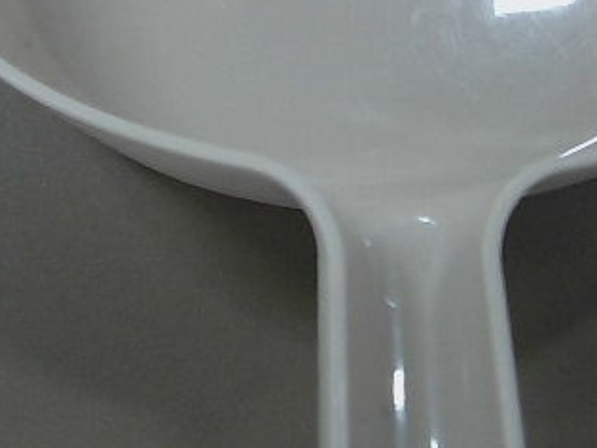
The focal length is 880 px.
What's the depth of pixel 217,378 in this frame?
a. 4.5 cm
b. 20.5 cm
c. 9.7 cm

b

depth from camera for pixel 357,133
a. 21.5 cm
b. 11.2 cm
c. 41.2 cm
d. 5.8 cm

a

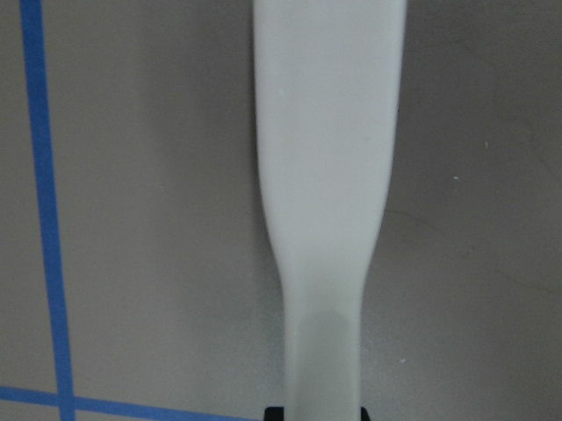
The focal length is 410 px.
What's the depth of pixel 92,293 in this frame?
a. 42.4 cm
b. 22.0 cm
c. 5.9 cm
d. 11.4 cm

b

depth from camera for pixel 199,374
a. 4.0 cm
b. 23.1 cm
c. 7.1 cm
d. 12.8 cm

b

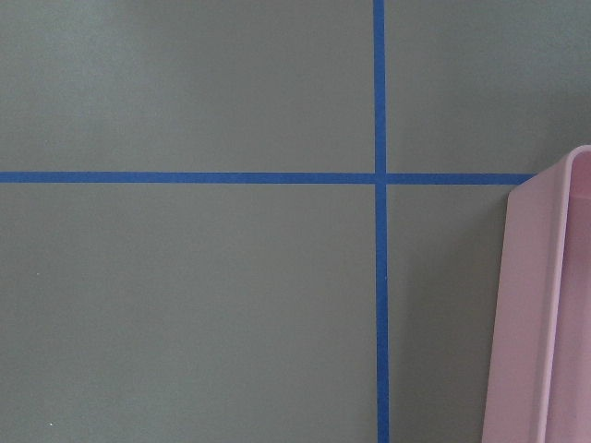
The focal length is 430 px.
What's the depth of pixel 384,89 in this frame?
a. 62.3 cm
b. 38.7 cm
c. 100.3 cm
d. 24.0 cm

b

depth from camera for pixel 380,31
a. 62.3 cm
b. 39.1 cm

b

